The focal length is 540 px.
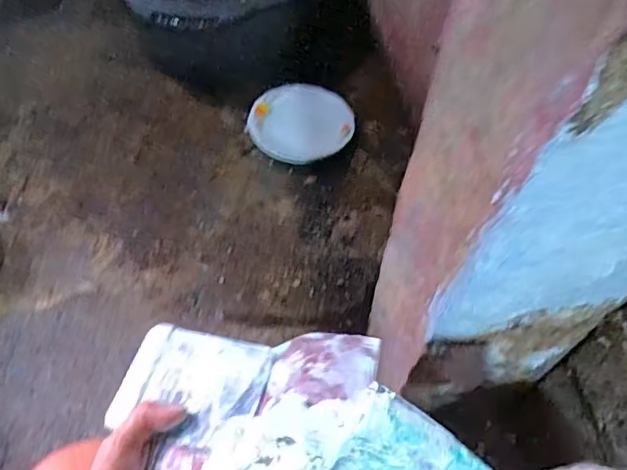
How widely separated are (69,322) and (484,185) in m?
0.718

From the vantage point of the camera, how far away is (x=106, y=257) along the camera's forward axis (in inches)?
36.91

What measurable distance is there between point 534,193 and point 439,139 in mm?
108

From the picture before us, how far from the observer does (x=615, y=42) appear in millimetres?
226

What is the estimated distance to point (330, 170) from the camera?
1086 mm

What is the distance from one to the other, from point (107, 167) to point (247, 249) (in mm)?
345

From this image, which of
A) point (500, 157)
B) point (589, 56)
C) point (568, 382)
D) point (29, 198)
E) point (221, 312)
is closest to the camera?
point (589, 56)

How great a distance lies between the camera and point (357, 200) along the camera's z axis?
3.408 feet

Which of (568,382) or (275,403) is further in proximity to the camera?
(568,382)

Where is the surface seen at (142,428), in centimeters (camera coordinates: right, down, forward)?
(-11.3, 12.8, 35.8)

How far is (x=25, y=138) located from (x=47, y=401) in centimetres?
56.3

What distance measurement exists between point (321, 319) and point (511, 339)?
39.3 centimetres

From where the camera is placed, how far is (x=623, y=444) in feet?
1.782

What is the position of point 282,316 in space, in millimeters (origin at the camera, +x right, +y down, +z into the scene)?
(-50, 132, 879)

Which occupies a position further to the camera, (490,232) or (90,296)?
(90,296)

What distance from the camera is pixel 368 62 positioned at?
3.824 ft

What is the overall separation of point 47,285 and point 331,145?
22.98 inches

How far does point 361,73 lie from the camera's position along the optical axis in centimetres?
117.8

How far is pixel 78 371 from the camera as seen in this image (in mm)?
792

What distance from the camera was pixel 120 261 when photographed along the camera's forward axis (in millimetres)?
933

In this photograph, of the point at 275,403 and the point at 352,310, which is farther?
the point at 352,310

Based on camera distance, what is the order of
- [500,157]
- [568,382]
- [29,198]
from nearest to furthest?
[500,157] → [568,382] → [29,198]

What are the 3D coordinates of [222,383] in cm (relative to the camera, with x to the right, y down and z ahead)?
(-6.4, 10.4, 38.0)
